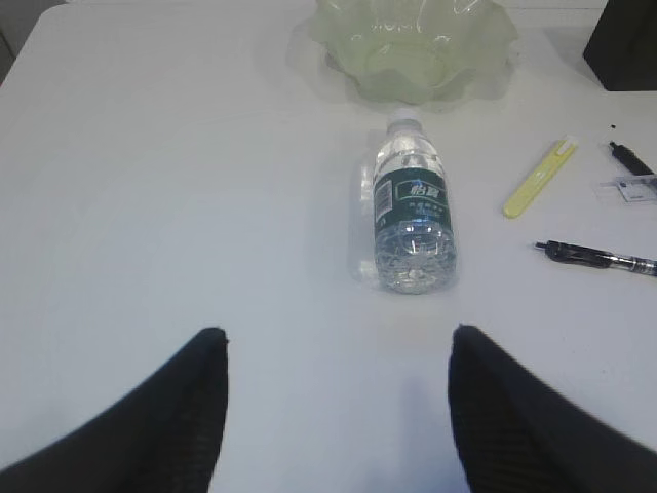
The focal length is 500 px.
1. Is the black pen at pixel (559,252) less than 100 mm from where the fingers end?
nope
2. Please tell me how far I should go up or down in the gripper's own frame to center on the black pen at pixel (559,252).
94 mm down
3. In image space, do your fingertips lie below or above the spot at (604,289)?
below
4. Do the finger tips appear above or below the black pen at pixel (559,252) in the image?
below
